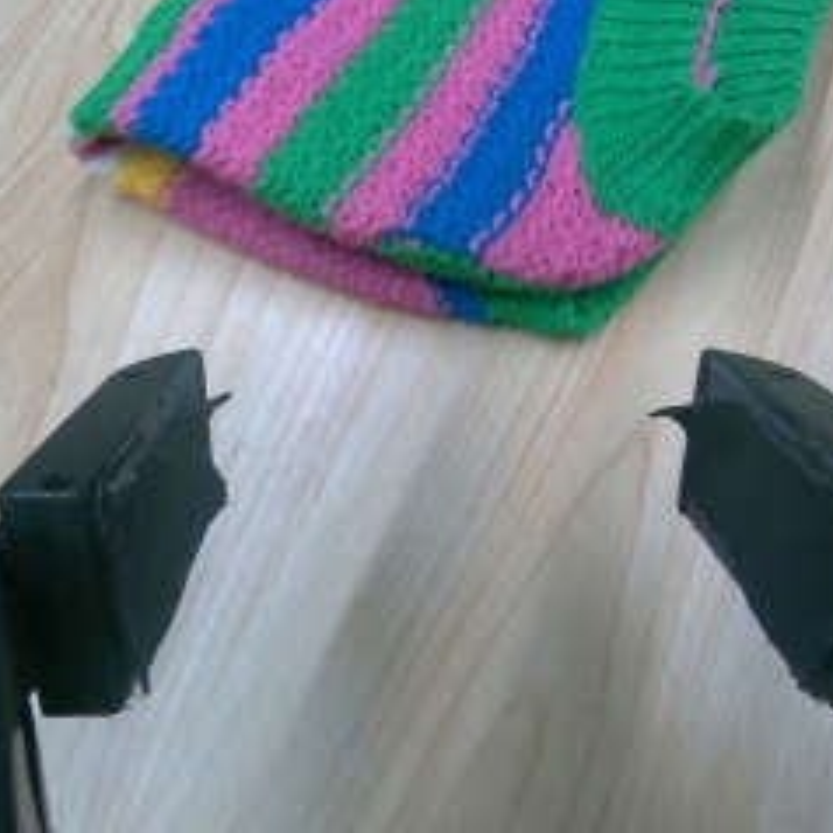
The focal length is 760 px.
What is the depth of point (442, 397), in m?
0.143
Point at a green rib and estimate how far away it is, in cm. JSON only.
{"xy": [316, 162], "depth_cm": 15.1}
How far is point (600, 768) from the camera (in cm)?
11.6
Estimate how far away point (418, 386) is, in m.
0.144
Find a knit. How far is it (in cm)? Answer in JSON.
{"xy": [460, 152], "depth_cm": 15.0}
